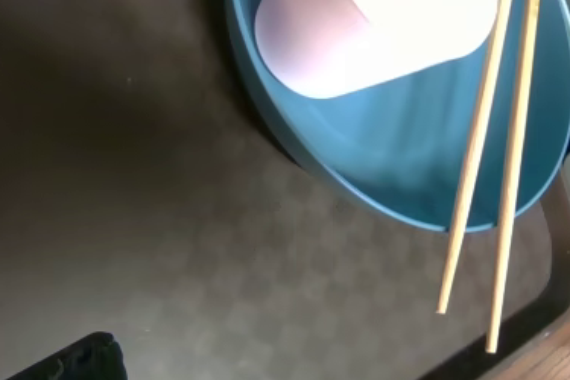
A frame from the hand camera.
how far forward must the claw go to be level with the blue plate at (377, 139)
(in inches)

6.5 inches

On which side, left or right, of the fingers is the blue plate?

Right

